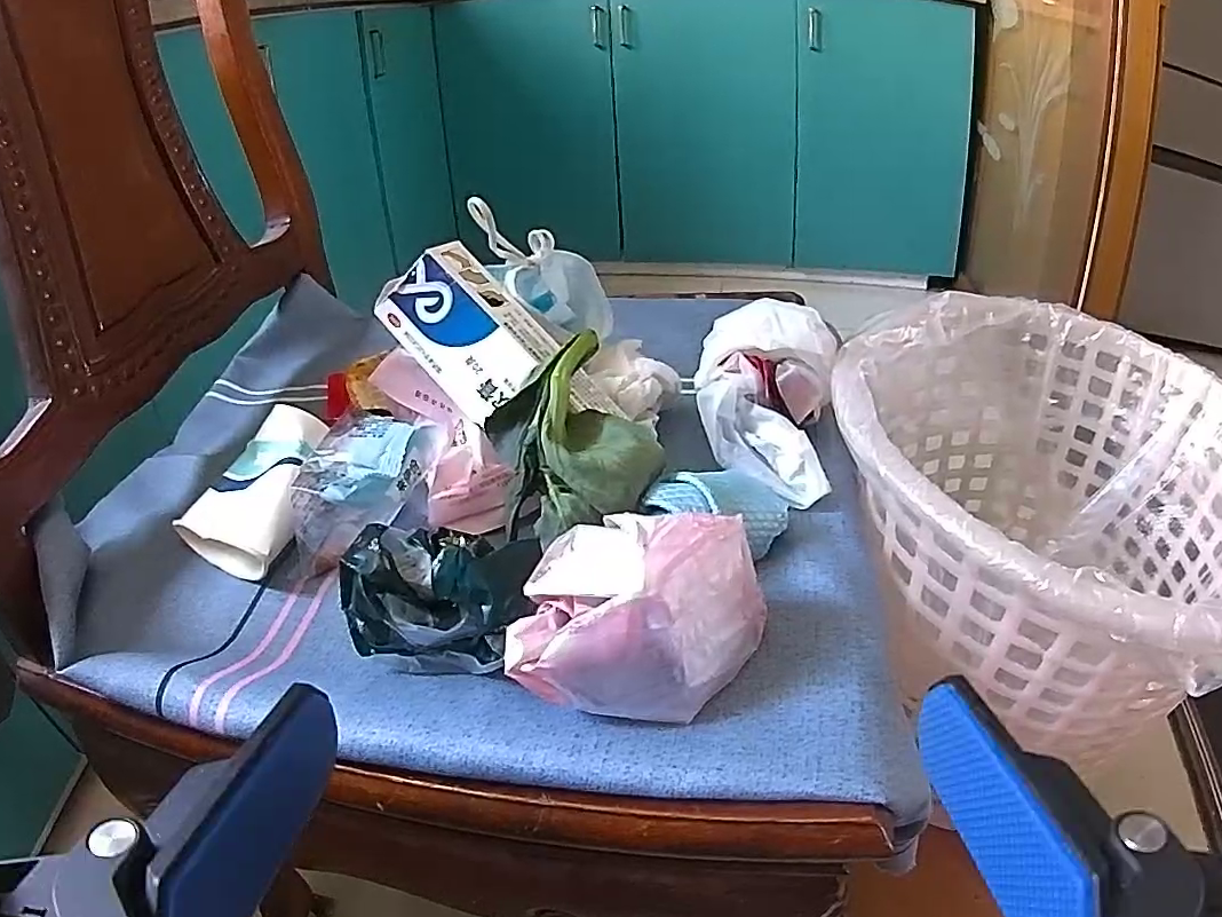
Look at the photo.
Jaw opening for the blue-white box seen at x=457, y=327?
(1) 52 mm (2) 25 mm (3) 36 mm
1
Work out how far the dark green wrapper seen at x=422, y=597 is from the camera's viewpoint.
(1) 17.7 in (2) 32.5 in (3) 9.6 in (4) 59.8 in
3
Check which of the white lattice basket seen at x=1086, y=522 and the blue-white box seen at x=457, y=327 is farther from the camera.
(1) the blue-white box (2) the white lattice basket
2
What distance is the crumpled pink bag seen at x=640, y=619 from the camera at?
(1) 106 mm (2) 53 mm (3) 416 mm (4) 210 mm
4
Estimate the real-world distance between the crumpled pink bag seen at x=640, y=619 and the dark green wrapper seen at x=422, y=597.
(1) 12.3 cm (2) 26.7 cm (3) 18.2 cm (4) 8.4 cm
4
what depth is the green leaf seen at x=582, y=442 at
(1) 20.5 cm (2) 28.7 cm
2
